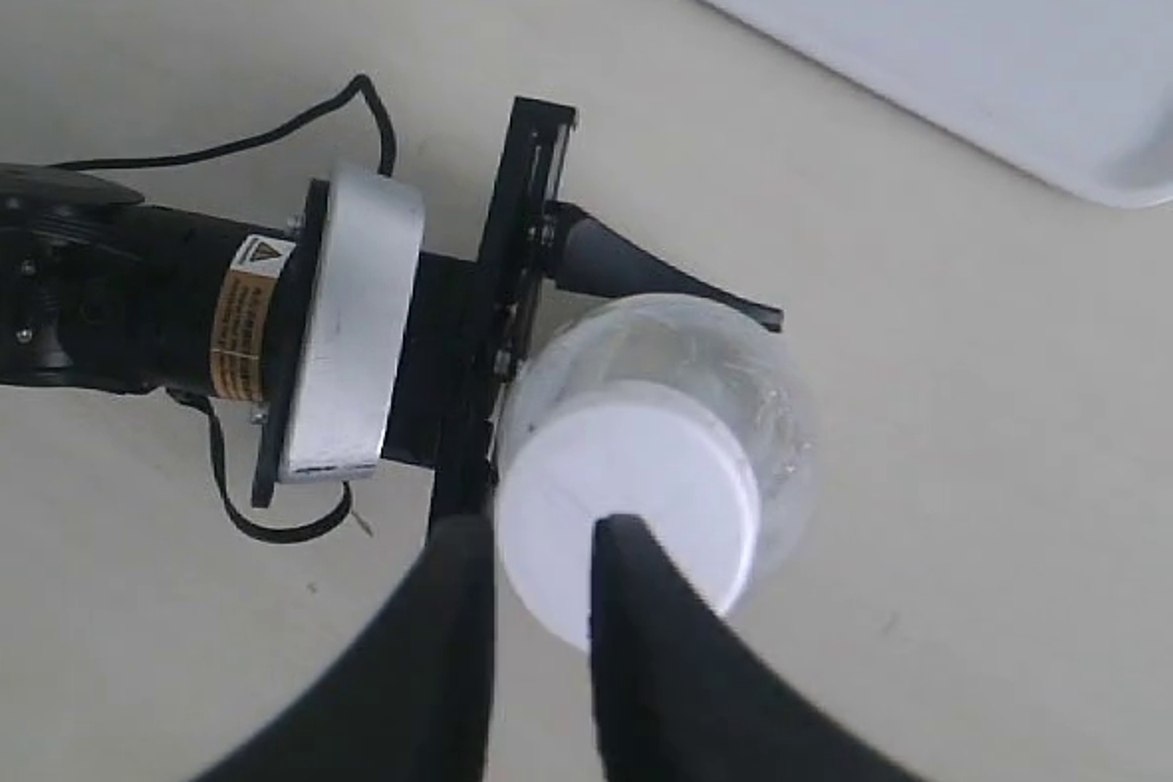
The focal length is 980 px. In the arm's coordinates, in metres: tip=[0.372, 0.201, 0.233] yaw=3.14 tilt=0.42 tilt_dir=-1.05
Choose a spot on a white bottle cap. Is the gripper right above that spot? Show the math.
White bottle cap: at (642, 449)
Where the gripper would land: (588, 533)
Gap right in the image ≈ 0.008 m
Gap up in the image ≈ 0.013 m
Image right, in the arm's axes = (cos(yaw), sin(yaw)) = (cos(3.14), sin(3.14)) = (-1.000, 0.002)
Image up, in the arm's axes = (-sin(yaw), cos(yaw)) = (-0.002, -1.000)
Move = gap right · image right + gap up · image up = 0.008 · (-1.000, 0.002) + 0.013 · (-0.002, -1.000) = (-0.008, -0.013) m
New position = tip + move = (0.372, 0.201) + (-0.008, -0.013) = (0.364, 0.188) m
Length of the move = √((-0.008)² + (-0.013)²) = 0.015 m
Lined up (within 0.02 m)? 0.015 < 0.02, so yes
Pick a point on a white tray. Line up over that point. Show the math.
White tray: at (1003, 6)
Where the gripper would land: (588, 533)
Gap right in the image ≈ 0.115 m
Gap up in the image ≈ 0.150 m
Image right, in the arm's axes = (cos(yaw), sin(yaw)) = (cos(3.14), sin(3.14)) = (-1.000, 0.002)
Image up, in the arm's axes = (-sin(yaw), cos(yaw)) = (-0.002, -1.000)
Move = gap right · image right + gap up · image up = 0.115 · (-1.000, 0.002) + 0.150 · (-0.002, -1.000) = (-0.115, -0.150) m
New position = tip + move = (0.372, 0.201) + (-0.115, -0.150) = (0.257, 0.051) m
Length of the move = √((-0.115)² + (-0.150)²) = 0.189 m
Lined up before moving (within 0.02 m)? 0.189 ≥ 0.02, so no
